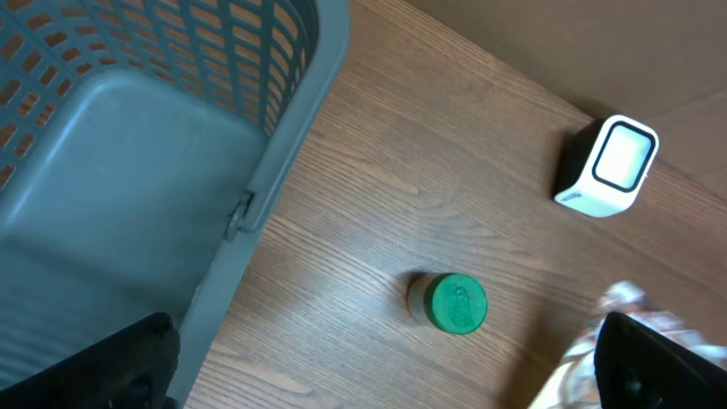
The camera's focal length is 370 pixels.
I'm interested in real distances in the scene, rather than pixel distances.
(1) How long would a straight line from the spot at pixel [489, 59] to the spot at pixel [478, 331] be?
Solution: roughly 403 mm
(2) Camera-to-spot at pixel [312, 234] range?
Solution: roughly 465 mm
(3) how far is it the spot at pixel [379, 136] to the spot at pixel [317, 361]
Solution: roughly 299 mm
(4) How far off is the spot at pixel [317, 361] from whoever took this picture?
Solution: roughly 439 mm
(5) Has the spot at pixel [523, 290] got more than 800 mm of space between it and the camera?
Solution: no
(6) The spot at pixel [478, 331]: more than 1000 mm from the lens or not?
Solution: no
